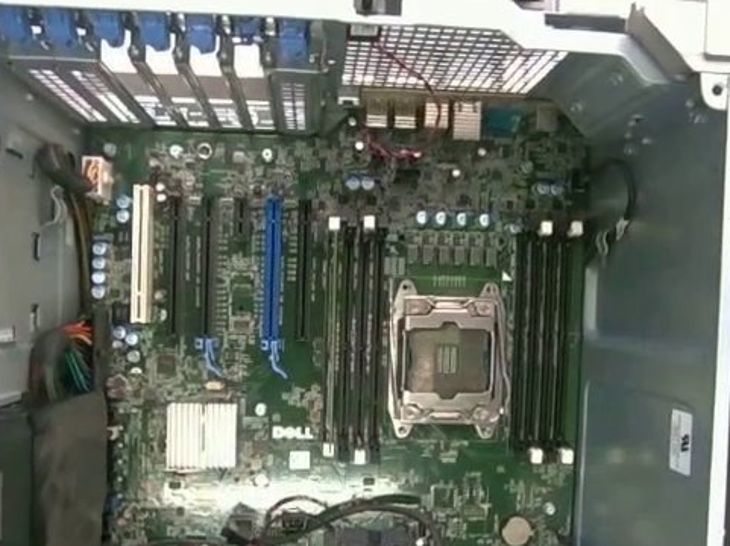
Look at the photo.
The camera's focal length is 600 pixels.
Hey, can you tell me if the silver heatsink is narrower than 7.6 centimetres?
(A) Yes
(B) No
(A)
Seen from the wrist camera, is moving the silver heatsink toward the motherboard seen at (342, 308) a move to the right or to the left?
(A) right
(B) left
(A)
If the silver heatsink seen at (201, 429) marks the destination, how far should the cpu socket seen at (446, 358) travel left/right, up/down and forward/back as the camera sees it?
(A) 15.9 centimetres to the right; 4.5 centimetres up; 1.0 centimetres back
(B) 15.9 centimetres to the left; 4.5 centimetres down; 1.0 centimetres back
(C) 15.9 centimetres to the right; 4.5 centimetres down; 1.0 centimetres back
(D) 15.9 centimetres to the left; 4.5 centimetres up; 1.0 centimetres back
(B)
Picture-wise, does getting the silver heatsink to the motherboard seen at (342, 308) require moving it down or up?
(A) up
(B) down
(A)
